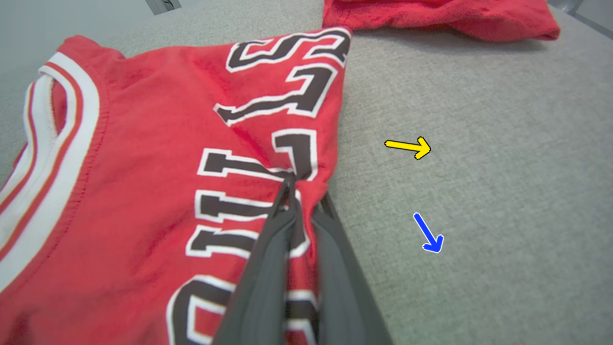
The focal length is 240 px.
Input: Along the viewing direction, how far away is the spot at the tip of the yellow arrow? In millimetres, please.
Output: 123 mm
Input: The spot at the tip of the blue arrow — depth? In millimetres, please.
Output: 99 mm
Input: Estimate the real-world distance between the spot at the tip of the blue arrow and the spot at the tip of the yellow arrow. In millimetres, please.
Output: 51 mm
